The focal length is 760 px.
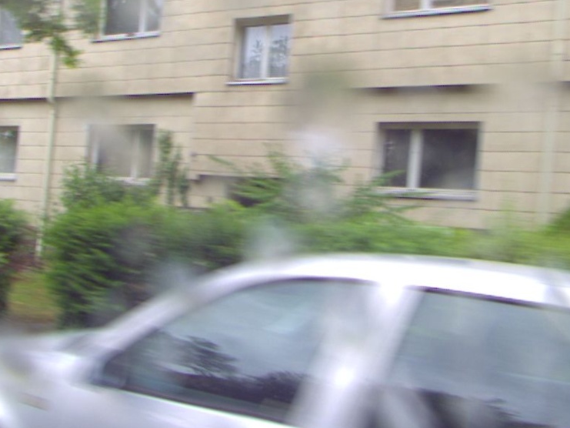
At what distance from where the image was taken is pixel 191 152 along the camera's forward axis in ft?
44.1

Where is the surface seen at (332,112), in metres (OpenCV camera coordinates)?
(0.76, -1.56, 12.34)

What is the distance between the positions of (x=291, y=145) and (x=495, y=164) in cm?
329

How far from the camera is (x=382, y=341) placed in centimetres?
222

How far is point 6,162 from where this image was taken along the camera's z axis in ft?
54.5

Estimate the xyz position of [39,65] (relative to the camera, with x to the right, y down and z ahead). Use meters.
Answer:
(-4.98, -2.88, 15.48)

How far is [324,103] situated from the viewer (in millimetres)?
12425

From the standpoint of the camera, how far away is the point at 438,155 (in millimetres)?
16177

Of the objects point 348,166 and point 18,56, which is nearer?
point 348,166

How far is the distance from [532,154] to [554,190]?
0.58 metres

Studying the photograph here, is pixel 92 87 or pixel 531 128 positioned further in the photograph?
pixel 92 87

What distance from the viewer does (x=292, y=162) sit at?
10195 millimetres

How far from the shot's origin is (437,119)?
11.5 m

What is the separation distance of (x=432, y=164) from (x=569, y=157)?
5211 millimetres

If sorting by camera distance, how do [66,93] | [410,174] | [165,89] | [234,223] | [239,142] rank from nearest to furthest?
[234,223]
[410,174]
[239,142]
[165,89]
[66,93]

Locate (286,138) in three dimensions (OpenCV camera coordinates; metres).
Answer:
(0.02, -1.19, 12.55)

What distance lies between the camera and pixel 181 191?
1364 centimetres

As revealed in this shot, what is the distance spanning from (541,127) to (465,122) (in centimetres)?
109

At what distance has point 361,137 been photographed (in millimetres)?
12071

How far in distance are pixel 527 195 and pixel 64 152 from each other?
8.97m

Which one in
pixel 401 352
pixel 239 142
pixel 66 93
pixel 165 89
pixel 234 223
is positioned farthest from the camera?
pixel 66 93

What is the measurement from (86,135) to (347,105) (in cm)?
555

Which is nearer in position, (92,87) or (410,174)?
(410,174)
